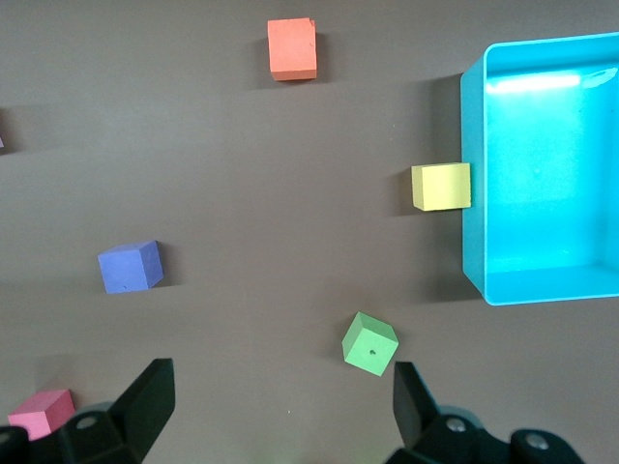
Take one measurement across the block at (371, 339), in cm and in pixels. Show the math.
Physical size ≈ 7.9 cm
Opposite edges: (358, 366), (381, 321)
Size in pixels = √((381 - 358)² + (366 - 321)²) = 51 px
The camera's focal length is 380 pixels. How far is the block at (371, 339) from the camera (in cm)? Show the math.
Distance = focal length × physical size / size in pixels = 380 × 7.9 / 51 = 58.9 cm
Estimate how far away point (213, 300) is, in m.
0.595
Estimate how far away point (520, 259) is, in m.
0.572
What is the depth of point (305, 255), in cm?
57.9
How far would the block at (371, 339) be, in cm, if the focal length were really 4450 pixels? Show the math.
Distance = focal length × physical size / size in pixels = 4450 × 7.9 / 51 = 689.3 cm
